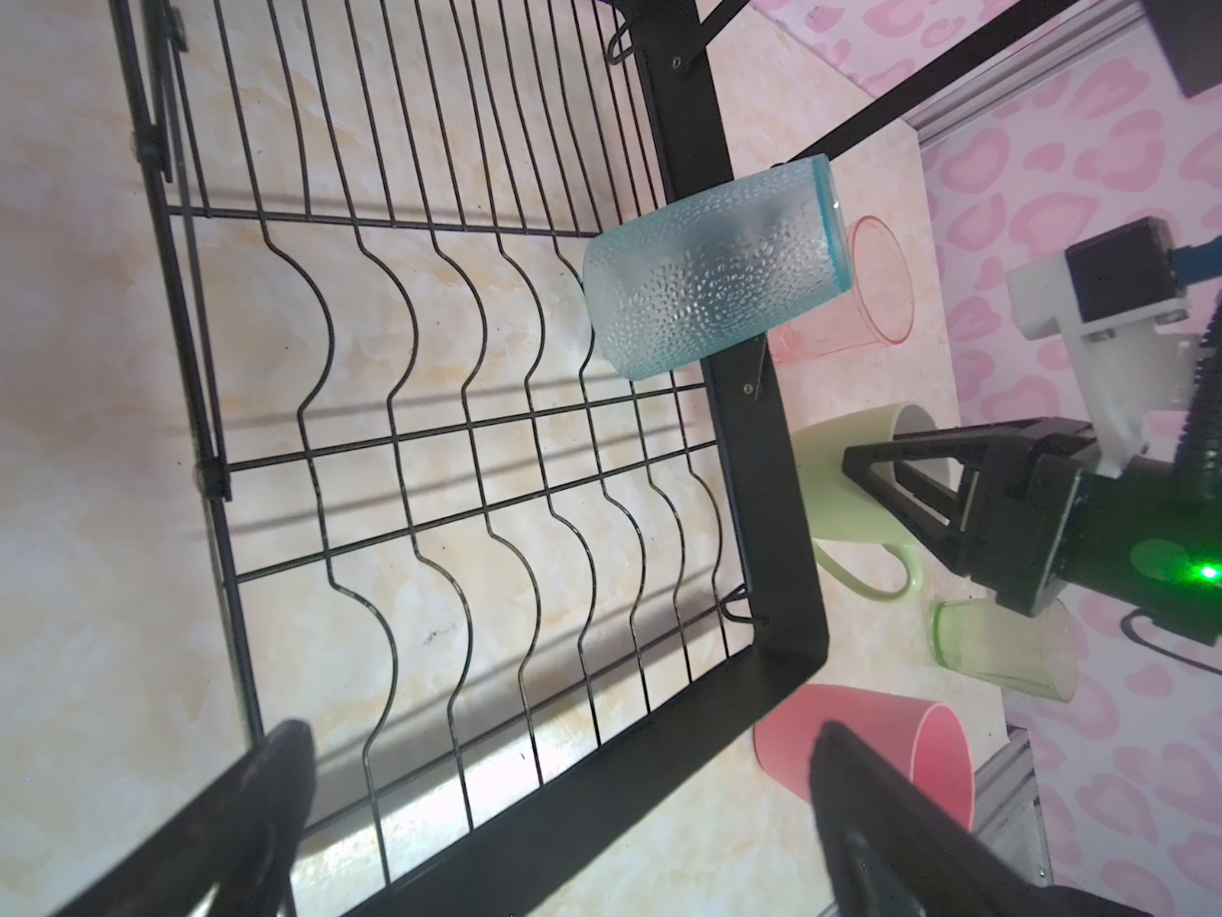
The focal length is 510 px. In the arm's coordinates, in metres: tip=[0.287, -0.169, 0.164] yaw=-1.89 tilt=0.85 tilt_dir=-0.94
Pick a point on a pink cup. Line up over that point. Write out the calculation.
Pink cup: at (909, 727)
Where the gripper would land: (353, 647)
Gap right in the picture ≈ 0.271 m
Gap up in the picture ≈ -0.052 m
Picture right, in the arm's axes = (cos(yaw), sin(yaw)) = (cos(-1.89), sin(-1.89)) = (-0.314, -0.949)
Picture up, in the arm's axes = (-sin(yaw), cos(yaw)) = (0.949, -0.314)
Move = gap right × picture right + gap up × picture up = 0.271 × (-0.314, -0.949) + (-0.052) × (0.949, -0.314) = (-0.134, -0.241) m
Target = tip + move = (0.287, -0.169) + (-0.134, -0.241) = (0.153, -0.410) m
Length of the move = √((-0.134)² + (-0.241)²) = 0.276 m
Lined up already (within 0.02 m)? 0.276 ≥ 0.02, so no
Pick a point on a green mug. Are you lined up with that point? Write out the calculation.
Green mug: at (843, 513)
Where the gripper would land: (353, 647)
Gap right in the picture ≈ 0.283 m
Gap up in the picture ≈ 0.060 m
Picture right, in the arm's axes = (cos(yaw), sin(yaw)) = (cos(-1.89), sin(-1.89)) = (-0.314, -0.949)
Picture up, in the arm's axes = (-sin(yaw), cos(yaw)) = (0.949, -0.314)
Move = gap right × picture right + gap up × picture up = 0.283 × (-0.314, -0.949) + 0.060 × (0.949, -0.314) = (-0.032, -0.287) m
Target = tip + move = (0.287, -0.169) + (-0.032, -0.287) = (0.255, -0.456) m
Length of the move = √((-0.032)² + (-0.287)²) = 0.289 m
Lined up (within 0.02 m)? 0.289 ≥ 0.02, so no
